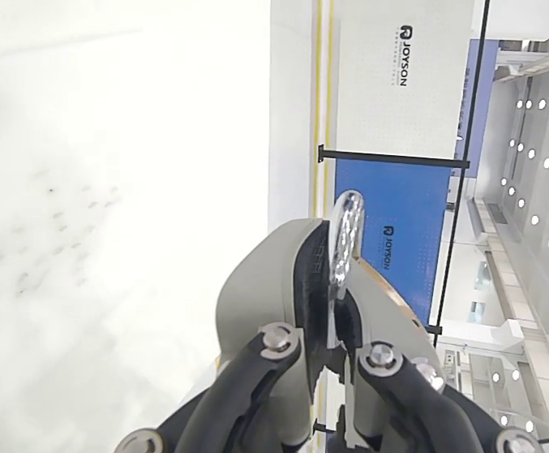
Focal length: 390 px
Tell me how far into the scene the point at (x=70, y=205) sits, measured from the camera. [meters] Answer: Approximately 0.300 m.
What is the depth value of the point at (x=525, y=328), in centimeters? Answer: Its depth is about 928.5 cm.
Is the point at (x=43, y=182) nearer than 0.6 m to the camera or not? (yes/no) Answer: yes
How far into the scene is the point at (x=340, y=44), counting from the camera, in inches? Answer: I'd estimate 113.4 in.
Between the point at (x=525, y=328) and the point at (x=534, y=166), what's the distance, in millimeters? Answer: Best guess: 5003 mm.
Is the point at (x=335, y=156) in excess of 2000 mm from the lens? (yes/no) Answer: yes
